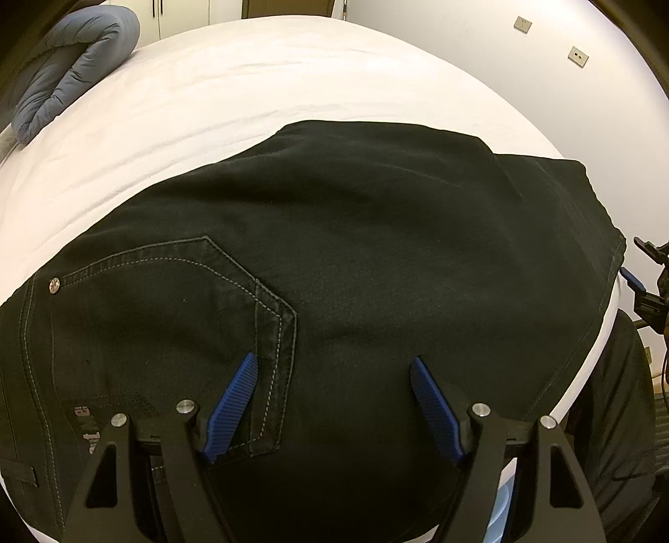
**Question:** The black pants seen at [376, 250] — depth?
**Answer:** About 14.8 centimeters.

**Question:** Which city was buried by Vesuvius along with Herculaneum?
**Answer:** Pompeii was buried in the eruption of 79 AD.

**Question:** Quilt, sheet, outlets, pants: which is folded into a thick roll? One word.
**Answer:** Quilt

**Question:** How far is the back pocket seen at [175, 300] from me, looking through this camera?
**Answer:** About 11.8 centimeters.

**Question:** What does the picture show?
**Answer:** A gripper with blue fingertips is over black pants lying on a white surface, with a thick folded grey-blue quilt behind and outlets on a white wall.

